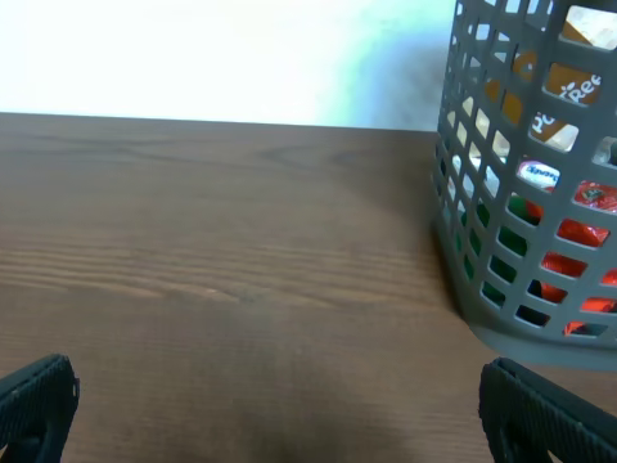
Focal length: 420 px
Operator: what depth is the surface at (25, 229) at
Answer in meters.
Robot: Approximately 0.377 m.
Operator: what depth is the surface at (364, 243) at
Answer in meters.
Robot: Approximately 0.397 m.
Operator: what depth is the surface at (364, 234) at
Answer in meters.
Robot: Approximately 0.408 m.
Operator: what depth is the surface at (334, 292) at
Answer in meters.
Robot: Approximately 0.342 m.
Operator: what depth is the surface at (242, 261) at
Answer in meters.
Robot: Approximately 0.364 m.
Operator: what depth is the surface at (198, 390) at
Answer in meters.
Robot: Approximately 0.261 m.
